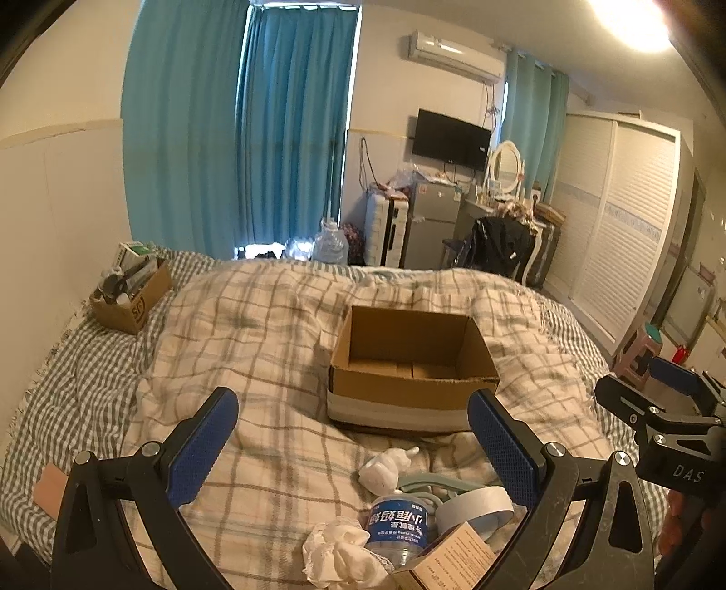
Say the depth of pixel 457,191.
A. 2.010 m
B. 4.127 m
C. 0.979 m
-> A
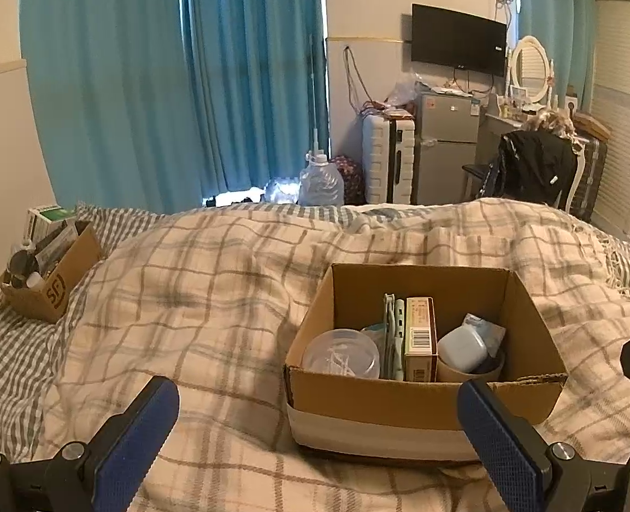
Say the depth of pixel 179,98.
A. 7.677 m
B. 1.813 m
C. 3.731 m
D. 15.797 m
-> B
